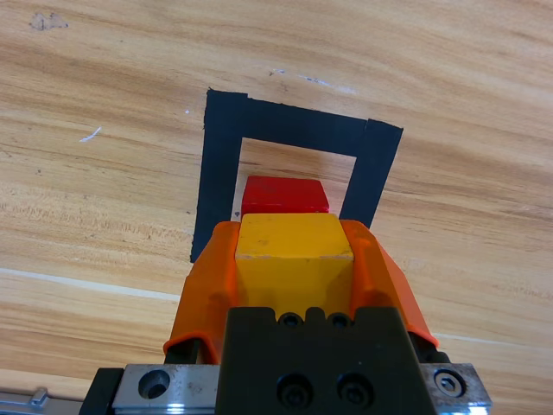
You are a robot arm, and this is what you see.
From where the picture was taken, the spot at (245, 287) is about 11.5 cm away.
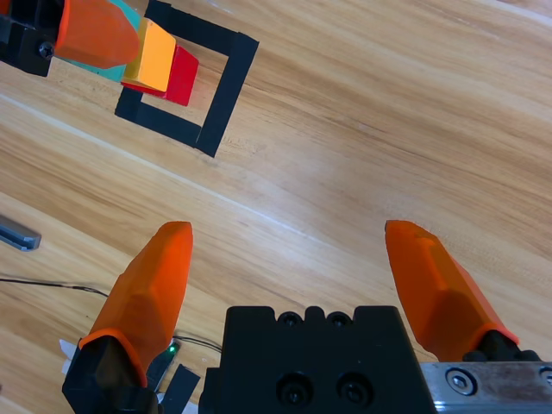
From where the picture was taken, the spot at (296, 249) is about 29.7 cm away.
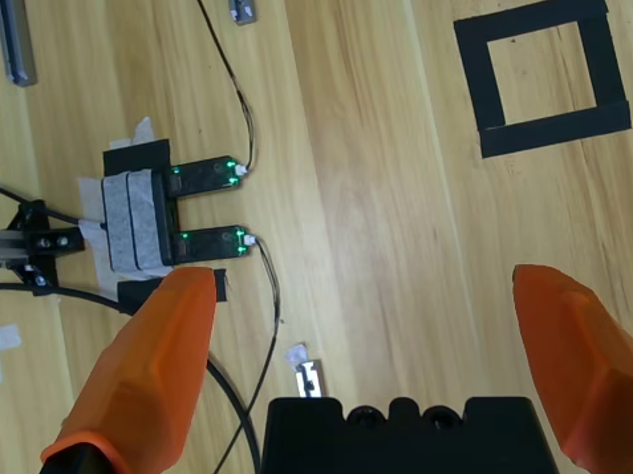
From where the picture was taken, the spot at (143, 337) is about 10.9 cm away.
